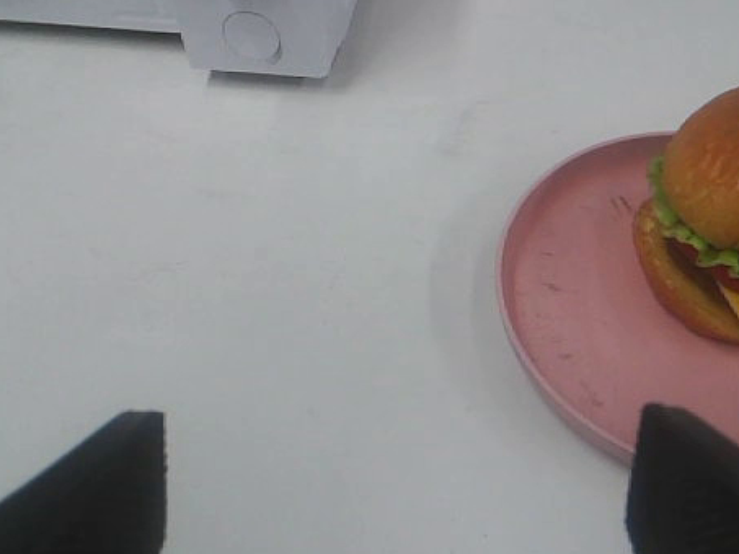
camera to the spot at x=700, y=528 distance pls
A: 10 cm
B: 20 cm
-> A: 10 cm
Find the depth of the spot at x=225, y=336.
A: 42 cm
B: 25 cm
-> A: 42 cm
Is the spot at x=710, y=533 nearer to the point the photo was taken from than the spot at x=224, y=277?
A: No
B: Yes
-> B: Yes
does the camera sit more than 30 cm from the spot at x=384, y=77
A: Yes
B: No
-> A: Yes
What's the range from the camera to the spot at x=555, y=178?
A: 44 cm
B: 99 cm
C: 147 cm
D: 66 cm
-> A: 44 cm
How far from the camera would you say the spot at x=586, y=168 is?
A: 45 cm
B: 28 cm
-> A: 45 cm
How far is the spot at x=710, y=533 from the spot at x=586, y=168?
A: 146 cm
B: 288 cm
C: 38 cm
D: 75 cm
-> C: 38 cm
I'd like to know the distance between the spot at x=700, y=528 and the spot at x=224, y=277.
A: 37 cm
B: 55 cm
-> A: 37 cm
